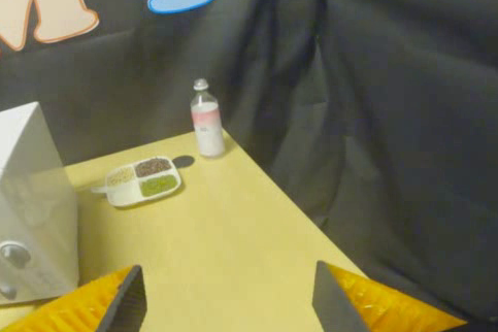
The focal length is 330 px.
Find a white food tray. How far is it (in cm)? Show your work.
Pixel: (142, 179)
Endpoints: (103, 193), (179, 171)
Size in the image = √((179 - 103)² + (193 - 171)²) = 79 px
Actual size ≈ 17.1 cm
Depth = focal length × actual size / size in the image = 330 × 17.1 / 79 = 71.4 cm
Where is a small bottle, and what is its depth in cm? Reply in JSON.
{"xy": [207, 119], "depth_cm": 70.3}
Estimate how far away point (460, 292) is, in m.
0.610
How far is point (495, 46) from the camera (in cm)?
45.4
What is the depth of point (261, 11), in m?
0.797
